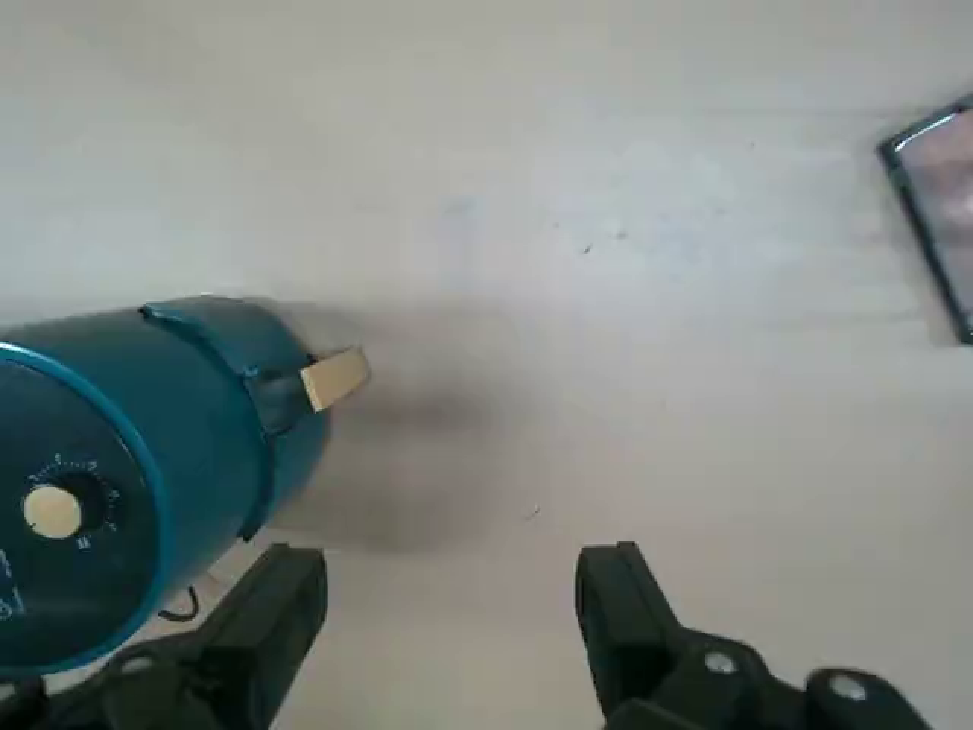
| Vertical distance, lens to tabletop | 57 centimeters. |
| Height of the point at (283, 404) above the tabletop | 11 centimeters. |
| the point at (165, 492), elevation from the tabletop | 25 centimeters. |
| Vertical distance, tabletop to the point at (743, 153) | 0 centimeters. |
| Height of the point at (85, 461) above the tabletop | 25 centimeters. |
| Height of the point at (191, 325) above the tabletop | 12 centimeters. |
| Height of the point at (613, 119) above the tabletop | 0 centimeters. |
